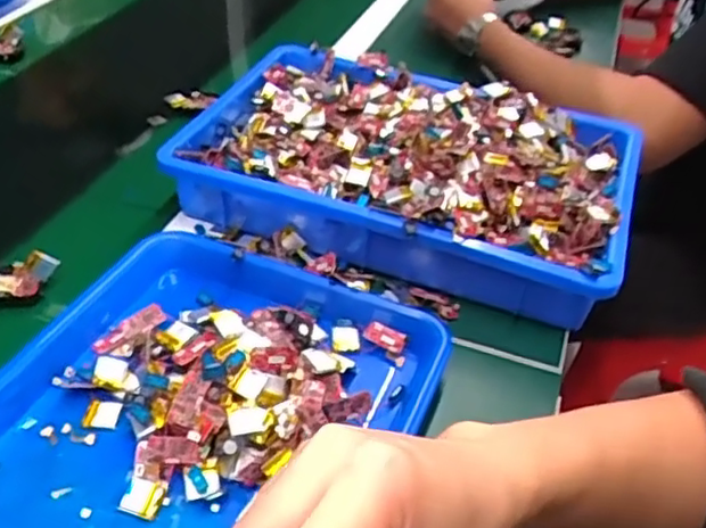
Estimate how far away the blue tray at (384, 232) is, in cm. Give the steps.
Edges: (164, 143), (623, 278)
True size ≈ 42.5 cm
Size in pixels = √((623 − 164)² + (278 − 143)²) = 478 px
Focal length ≈ 720 px
Depth = focal length × true size ÷ size in pixels = 720 × 42.5 ÷ 478 = 64.0 cm
